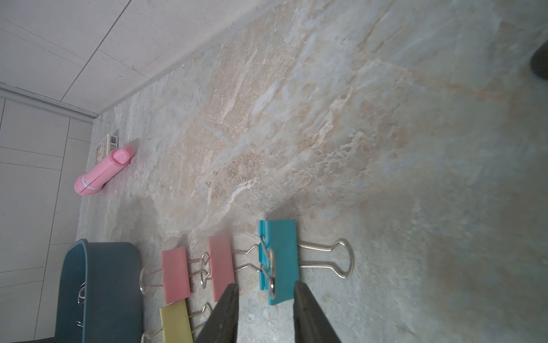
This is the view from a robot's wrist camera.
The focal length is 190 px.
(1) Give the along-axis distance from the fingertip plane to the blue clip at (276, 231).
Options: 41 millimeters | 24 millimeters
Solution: 41 millimeters
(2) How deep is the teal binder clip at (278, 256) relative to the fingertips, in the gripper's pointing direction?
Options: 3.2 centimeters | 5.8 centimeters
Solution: 3.2 centimeters
